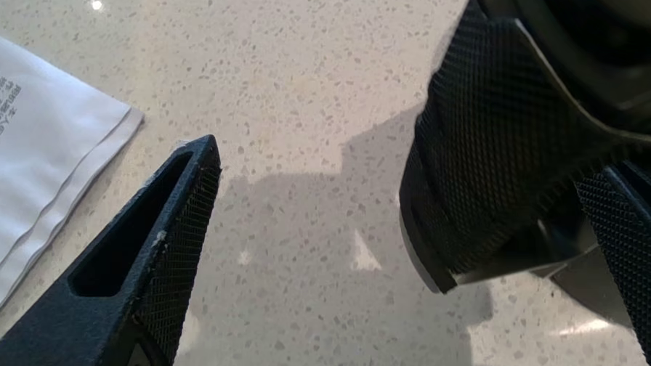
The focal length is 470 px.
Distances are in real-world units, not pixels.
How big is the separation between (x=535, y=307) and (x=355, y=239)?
93 mm

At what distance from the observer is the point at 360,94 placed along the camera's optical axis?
27.1 centimetres

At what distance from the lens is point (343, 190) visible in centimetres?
25.6

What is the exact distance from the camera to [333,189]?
25.7 cm

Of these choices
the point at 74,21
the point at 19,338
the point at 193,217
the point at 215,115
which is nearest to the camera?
the point at 19,338

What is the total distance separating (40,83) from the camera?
0.300m

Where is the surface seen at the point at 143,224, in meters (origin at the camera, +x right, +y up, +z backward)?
(-0.037, -0.008, -0.099)

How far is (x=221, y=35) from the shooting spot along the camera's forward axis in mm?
302

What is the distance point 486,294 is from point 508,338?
0.022 m

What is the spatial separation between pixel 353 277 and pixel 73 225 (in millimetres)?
156

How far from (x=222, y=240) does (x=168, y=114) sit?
8.5 centimetres

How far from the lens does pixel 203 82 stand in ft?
0.953

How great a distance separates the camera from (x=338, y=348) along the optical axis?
230mm

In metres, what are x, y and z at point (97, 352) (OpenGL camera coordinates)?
(-0.033, -0.024, -0.071)

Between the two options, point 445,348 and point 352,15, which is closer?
point 445,348

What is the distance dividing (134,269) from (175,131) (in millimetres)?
208

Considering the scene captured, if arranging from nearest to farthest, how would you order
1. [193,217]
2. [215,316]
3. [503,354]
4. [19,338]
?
[19,338]
[193,217]
[503,354]
[215,316]

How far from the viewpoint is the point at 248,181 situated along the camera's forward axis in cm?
26.5

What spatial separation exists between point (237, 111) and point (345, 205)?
0.086 metres

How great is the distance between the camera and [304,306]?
24.0 cm

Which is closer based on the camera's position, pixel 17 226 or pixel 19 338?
pixel 19 338

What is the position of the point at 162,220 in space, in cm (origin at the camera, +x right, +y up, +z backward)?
(-3.2, -0.7, -9.6)

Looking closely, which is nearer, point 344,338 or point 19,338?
point 19,338
